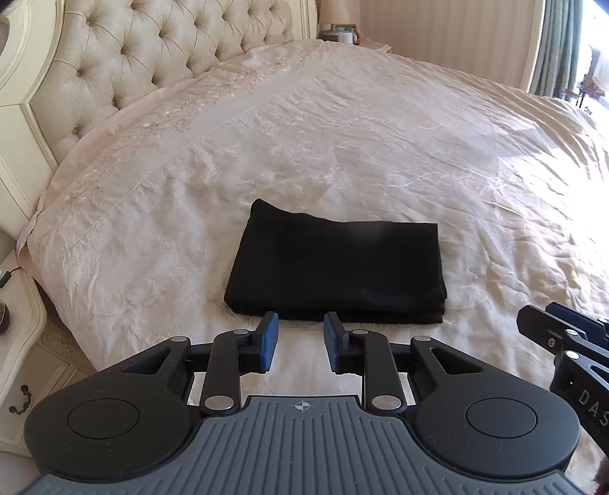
Depth to the point at (x=147, y=333), please.
Answer: 34.1 cm.
What is the depth value of the point at (x=216, y=379)?
Answer: 7.0 cm.
Under 30 cm from the camera, the point at (x=130, y=72)? Reply YES or NO.
Answer: NO.
Give me the depth of the point at (x=495, y=159).
Answer: 59.1 cm.
